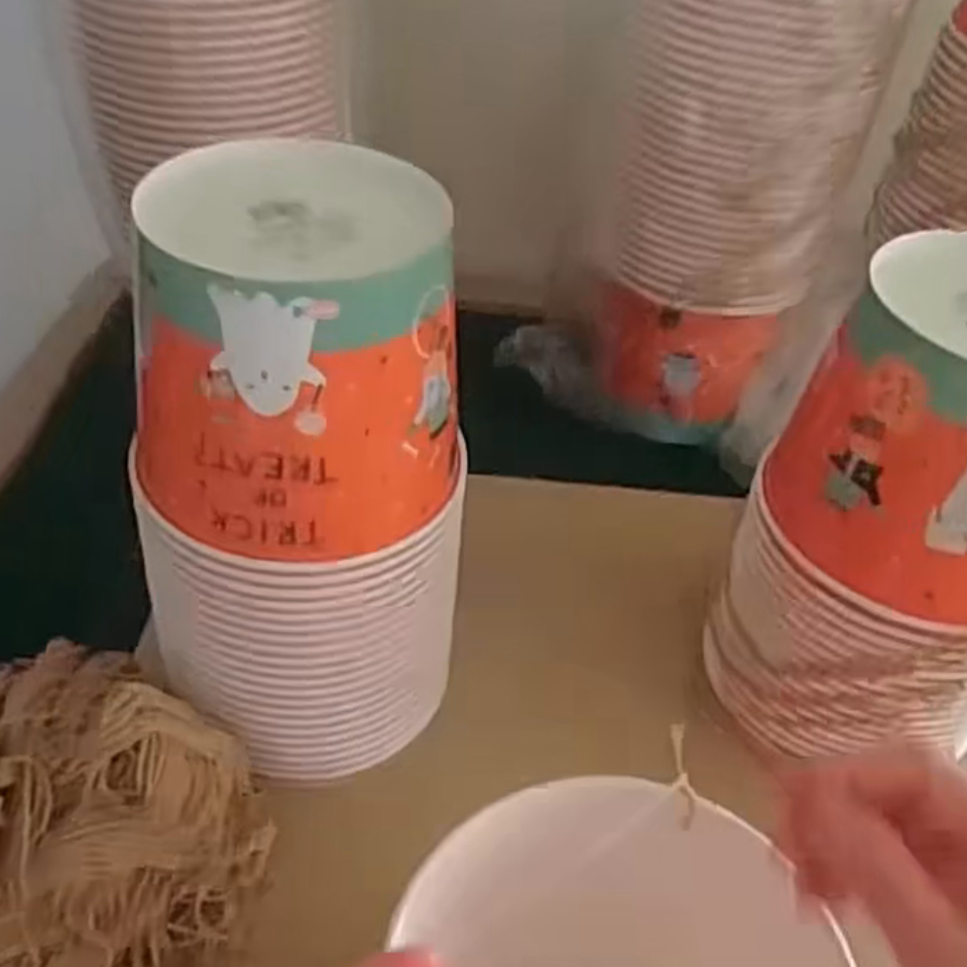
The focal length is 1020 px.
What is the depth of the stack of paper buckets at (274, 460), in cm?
49.4
